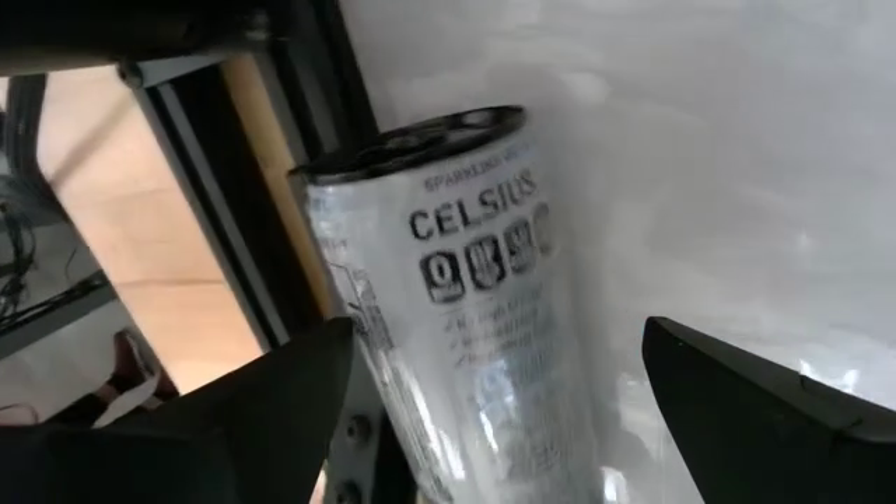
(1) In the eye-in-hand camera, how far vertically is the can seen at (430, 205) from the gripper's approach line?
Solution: Roughly 3.4 cm up.
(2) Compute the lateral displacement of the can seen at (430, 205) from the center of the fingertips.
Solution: Approximately 1.4 cm left.
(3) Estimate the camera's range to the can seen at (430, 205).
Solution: Its depth is about 9.1 cm.
